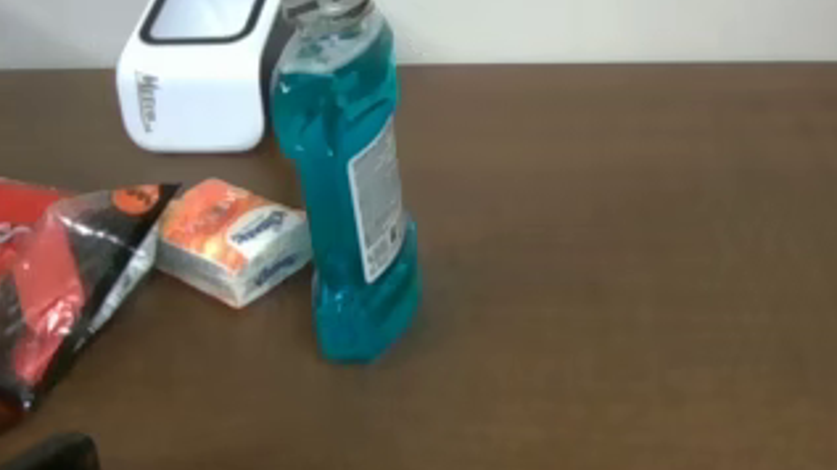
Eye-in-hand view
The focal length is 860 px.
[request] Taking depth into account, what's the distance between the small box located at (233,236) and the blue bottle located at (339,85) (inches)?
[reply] Looks like 5.3 inches.
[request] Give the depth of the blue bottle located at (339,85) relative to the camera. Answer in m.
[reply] Approximately 0.297 meters.
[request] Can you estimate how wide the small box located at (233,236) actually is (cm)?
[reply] I'd say 6.8 centimeters.
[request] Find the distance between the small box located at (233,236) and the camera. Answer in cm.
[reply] 39.6 centimeters, roughly.
